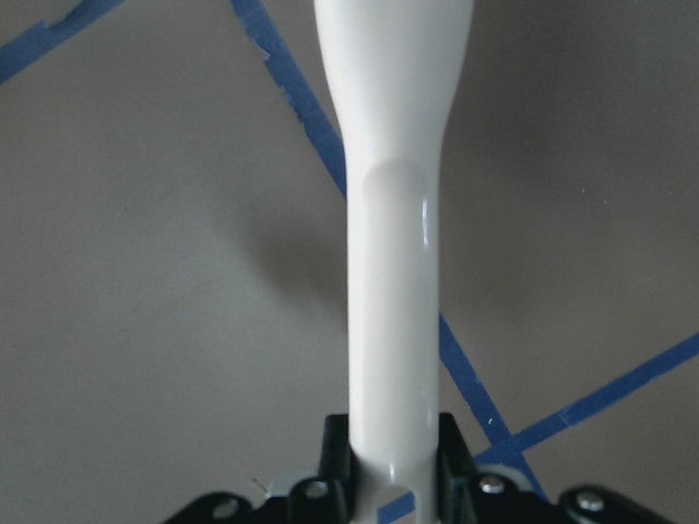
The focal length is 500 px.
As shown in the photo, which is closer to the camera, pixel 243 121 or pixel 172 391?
pixel 243 121

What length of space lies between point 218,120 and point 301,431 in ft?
0.435

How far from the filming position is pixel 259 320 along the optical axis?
8.09 inches

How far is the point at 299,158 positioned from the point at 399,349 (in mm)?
95

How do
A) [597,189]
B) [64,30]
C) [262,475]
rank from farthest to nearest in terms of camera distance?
1. [262,475]
2. [597,189]
3. [64,30]

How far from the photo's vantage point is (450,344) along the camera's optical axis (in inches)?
8.38

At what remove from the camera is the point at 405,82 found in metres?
0.121

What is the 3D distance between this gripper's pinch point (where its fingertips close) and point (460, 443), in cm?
3.1

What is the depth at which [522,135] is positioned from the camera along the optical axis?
19.3cm

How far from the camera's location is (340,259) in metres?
0.201

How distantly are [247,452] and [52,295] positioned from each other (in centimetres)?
10.3

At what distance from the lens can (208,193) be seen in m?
0.191

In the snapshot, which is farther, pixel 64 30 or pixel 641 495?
pixel 641 495

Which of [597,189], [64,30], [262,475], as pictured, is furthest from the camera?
[262,475]

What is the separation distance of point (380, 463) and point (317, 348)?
8.9cm

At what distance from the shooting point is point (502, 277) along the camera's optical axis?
0.207 m

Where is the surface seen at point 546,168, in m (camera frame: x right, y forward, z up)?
(0.074, 0.197, 0.035)

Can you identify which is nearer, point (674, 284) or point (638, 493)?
point (674, 284)

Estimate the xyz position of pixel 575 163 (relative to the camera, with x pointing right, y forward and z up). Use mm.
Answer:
(85, 197, 37)

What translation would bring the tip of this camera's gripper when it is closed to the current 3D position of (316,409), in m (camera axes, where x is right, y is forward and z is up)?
(-0.028, 0.057, -0.005)

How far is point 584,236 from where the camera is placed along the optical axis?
204 millimetres

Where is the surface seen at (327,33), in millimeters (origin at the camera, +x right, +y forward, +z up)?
(-7, 127, 57)

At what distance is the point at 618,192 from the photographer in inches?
7.89

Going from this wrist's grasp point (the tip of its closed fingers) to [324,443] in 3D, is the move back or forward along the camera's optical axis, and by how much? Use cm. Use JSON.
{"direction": "back", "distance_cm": 2.2}

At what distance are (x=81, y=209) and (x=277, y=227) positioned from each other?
0.074m

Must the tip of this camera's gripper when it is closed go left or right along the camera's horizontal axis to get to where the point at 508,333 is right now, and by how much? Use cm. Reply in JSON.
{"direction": "right", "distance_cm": 5.3}

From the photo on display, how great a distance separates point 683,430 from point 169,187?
245mm
